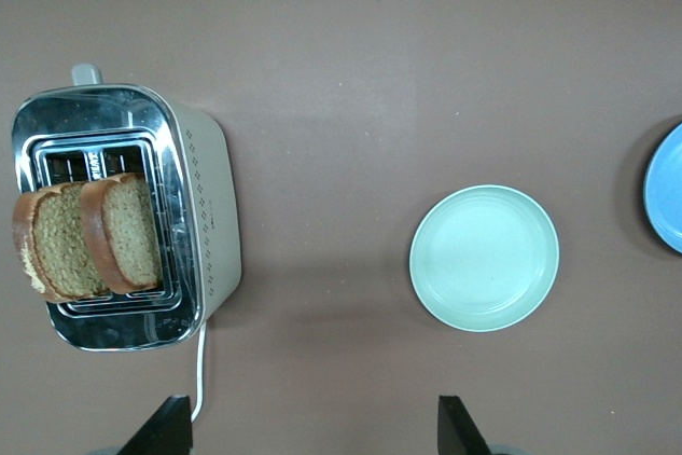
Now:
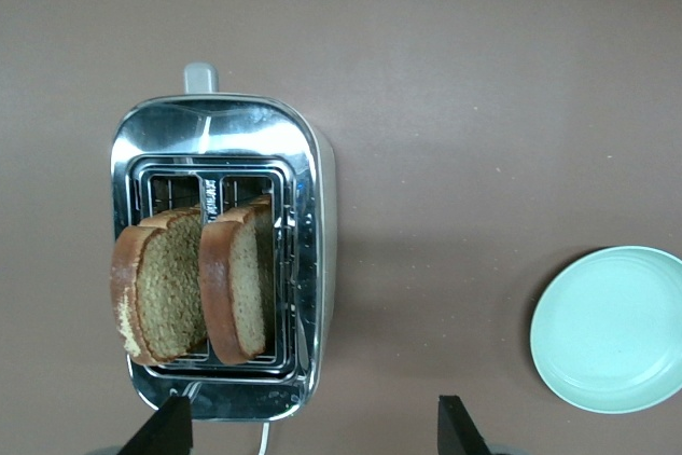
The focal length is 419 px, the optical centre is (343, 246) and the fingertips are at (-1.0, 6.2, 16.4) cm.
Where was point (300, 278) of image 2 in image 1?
[173, 223]
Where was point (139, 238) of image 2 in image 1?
[33, 198]
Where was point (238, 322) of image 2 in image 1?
[119, 256]
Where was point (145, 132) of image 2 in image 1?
[36, 119]
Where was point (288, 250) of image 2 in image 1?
[163, 203]
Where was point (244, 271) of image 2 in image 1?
[125, 219]
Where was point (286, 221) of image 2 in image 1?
[157, 180]
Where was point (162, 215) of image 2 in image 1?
[59, 184]
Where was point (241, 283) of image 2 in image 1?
[121, 227]
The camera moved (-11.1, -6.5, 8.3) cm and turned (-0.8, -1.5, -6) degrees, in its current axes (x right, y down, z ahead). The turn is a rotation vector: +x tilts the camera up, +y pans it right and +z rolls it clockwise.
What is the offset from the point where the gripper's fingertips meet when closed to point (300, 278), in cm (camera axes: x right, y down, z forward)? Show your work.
In image 1: (173, 223)
Lens distortion: small
Corrected for the turn = (173, 223) rotated by (0.8, 1.5, 6) degrees = (189, 200)
Disparity in x = 189 - 300 = -111 px
Pixels from centre = 189 - 343 = -154 px
Depth = (focal length · move right - pixels from centre · move ahead) / disparity = (419 · (-11.1) - (-154) · 8.3) / (-111) = (-4650.9 - (-1278.2)) / (-111) = -3372.7 / (-111) = 30.4 cm
Right of the camera = (x - centre x) · depth / focal length = (300 - 343) · 30.4 / 419 = -3.1 cm
Down from the camera = (y - centre y) · depth / focal length = (278 - 246) · 30.4 / 419 = 2.3 cm
From the fingertips = (right, down, depth) - fingertips = (-3.1, 2.3, 30.4) - (-1.0, 6.2, 16.4) = (-2.1, -3.9, 14.0) cm
Between the fingers? no
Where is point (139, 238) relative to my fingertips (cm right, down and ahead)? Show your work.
In image 1: (33, 198)
Lens distortion: small
Corrected for the turn = (33, 198) rotated by (0.8, 1.5, 6) degrees = (56, 162)
Disparity in x = 56 - 139 = -83 px
Pixels from centre = 56 - 343 = -287 px
Depth = (focal length · move right - pixels from centre · move ahead) / disparity = (419 · (-11.1) - (-287) · 8.3) / (-83) = (-4650.9 - (-2382.1)) / (-83) = -2268.8 / (-83) = 27.3 cm
Right of the camera = (x - centre x) · depth / focal length = (139 - 343) · 27.3 / 419 = -13.3 cm
Down from the camera = (y - centre y) · depth / focal length = (238 - 246) · 27.3 / 419 = -0.5 cm
From the fingertips = (right, down, depth) - fingertips = (-13.3, -0.5, 27.3) - (-1.0, 6.2, 16.4) = (-12.3, -6.7, 10.9) cm
Between the fingers? no
